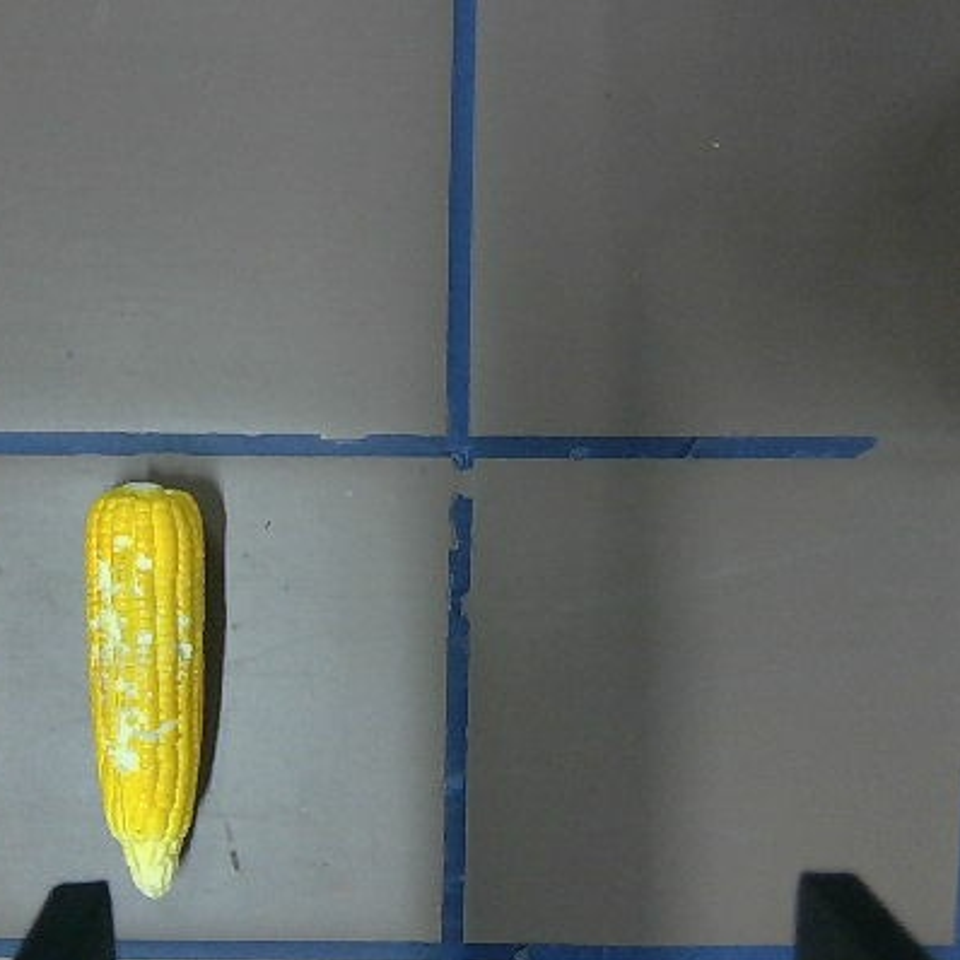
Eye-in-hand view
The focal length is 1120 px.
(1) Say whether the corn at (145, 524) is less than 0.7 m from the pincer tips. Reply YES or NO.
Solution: YES
